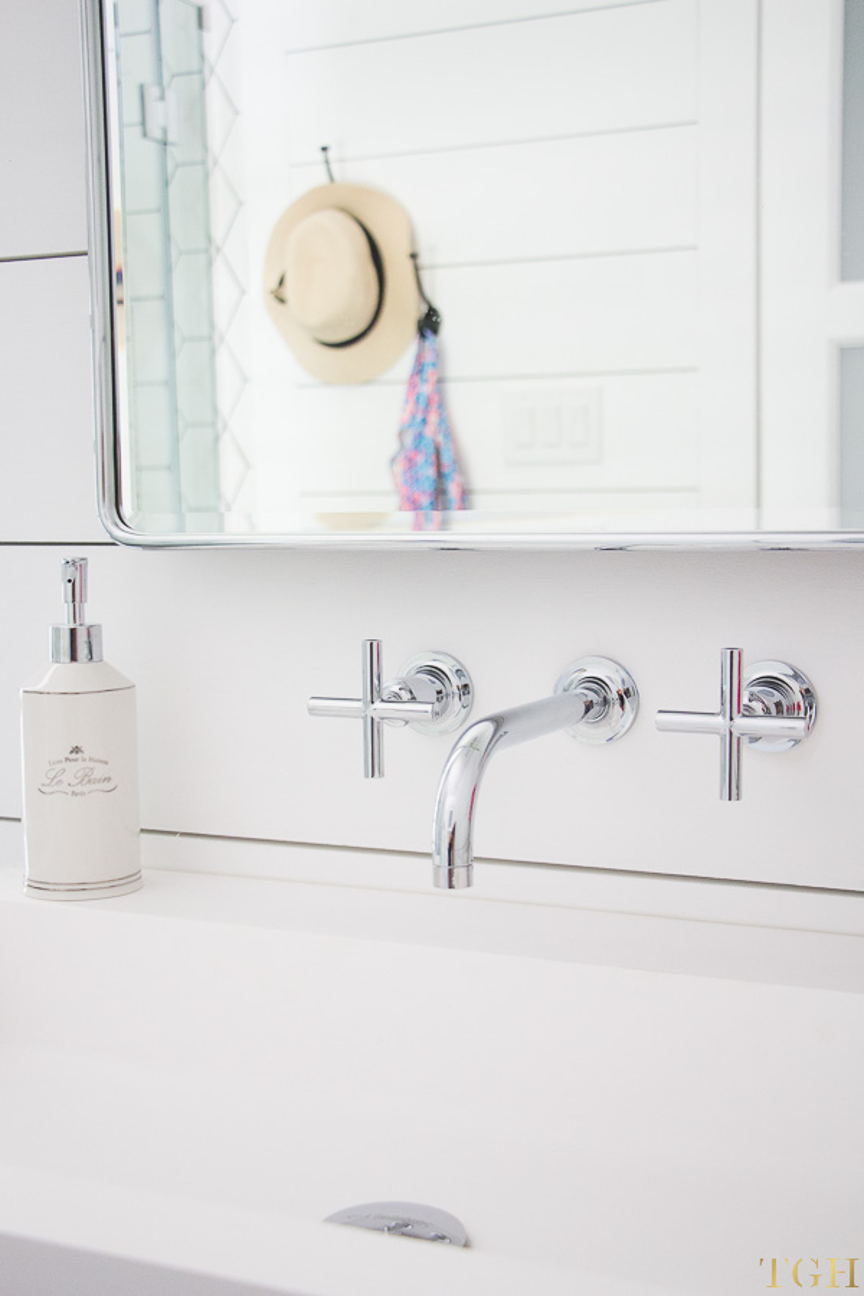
| less depth (the chrome drain cover vs the pump nozzle at [77, 624]) | The chrome drain cover |
| width of the soap dispenser at [79, 763] | 6.5 cm |
| the soap dispenser at [79, 763] distance from viewpoint | 115.3 cm |
| the soap dispenser at [79, 763] major axis length | 19.7 cm |
| the pump nozzle at [77, 624] breadth | 2.8 cm |
| length of the chrome drain cover | 6.8 cm |
| length estimate for the pump nozzle at [77, 624] | 5.9 cm |
| range the chrome drain cover at [403, 1220] to the pump nozzle at [77, 624] | 39.4 cm |
